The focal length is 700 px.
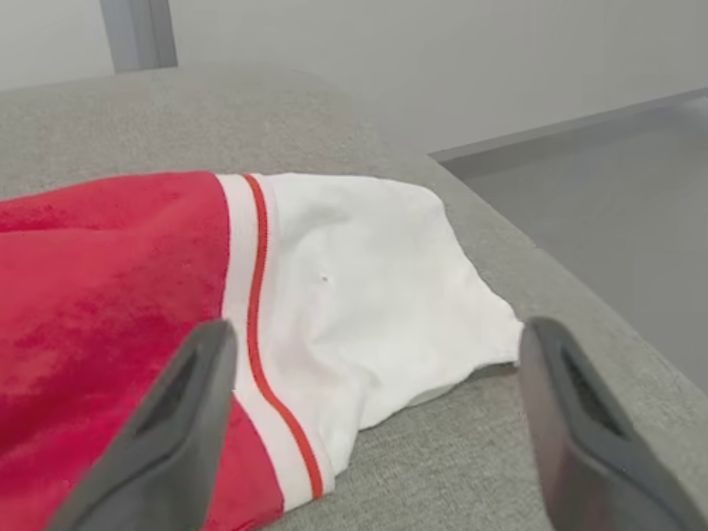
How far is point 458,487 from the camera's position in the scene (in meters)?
0.222

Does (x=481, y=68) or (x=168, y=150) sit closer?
(x=168, y=150)

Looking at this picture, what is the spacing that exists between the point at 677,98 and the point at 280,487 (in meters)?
1.135

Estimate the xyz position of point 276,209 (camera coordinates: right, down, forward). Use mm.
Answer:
(-28, -20, 247)

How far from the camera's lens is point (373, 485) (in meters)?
0.222

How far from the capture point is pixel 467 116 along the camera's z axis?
3.135 feet

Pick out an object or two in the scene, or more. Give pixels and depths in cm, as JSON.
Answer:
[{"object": "white sleeve", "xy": [363, 277], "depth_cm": 25.8}]

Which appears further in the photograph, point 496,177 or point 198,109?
point 496,177

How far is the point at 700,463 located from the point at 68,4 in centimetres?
55.7

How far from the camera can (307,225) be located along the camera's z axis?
0.831 feet

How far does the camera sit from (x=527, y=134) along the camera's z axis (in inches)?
40.53

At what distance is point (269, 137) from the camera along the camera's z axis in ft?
1.248

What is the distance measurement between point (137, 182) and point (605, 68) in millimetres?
939

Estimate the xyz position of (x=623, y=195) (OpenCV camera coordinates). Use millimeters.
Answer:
(406, -106, 1052)

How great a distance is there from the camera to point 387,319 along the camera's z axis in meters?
0.253

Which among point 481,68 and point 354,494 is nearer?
point 354,494

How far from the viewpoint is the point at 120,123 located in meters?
0.384

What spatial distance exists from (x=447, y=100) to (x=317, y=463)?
2.538ft
